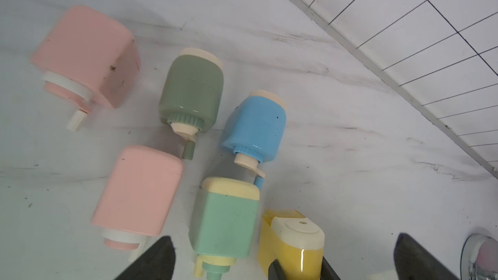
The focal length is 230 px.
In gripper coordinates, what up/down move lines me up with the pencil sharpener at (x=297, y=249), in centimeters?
11.6 cm down
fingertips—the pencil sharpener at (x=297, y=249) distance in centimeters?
About 14.1 cm
